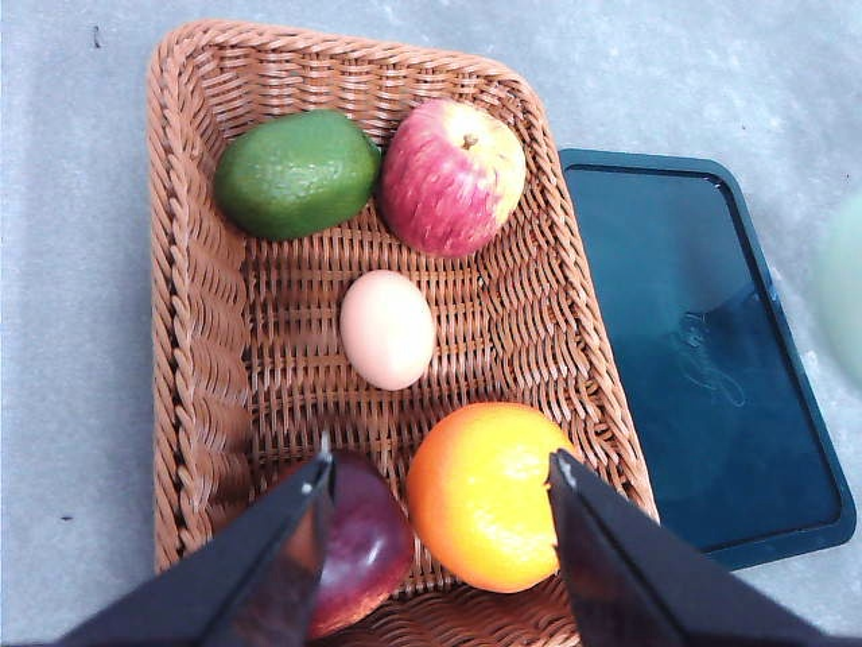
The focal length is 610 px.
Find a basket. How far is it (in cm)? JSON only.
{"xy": [195, 339], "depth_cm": 23.5}
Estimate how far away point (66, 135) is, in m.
0.311
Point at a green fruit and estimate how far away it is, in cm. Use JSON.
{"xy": [298, 174], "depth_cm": 27.4}
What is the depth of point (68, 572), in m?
0.244
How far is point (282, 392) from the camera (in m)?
0.287
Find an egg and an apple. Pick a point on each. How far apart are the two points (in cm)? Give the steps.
Egg: at (387, 330), depth ≈ 27.6 cm
Apple: at (451, 177), depth ≈ 28.3 cm
Difference across the image ≈ 7.7 cm
Depth difference = 28.3 - 27.6 = 0.7 cm
Distance = √(difference across the image² + depth difference²) = √(7.7² + 0.7²) = 7.7 cm
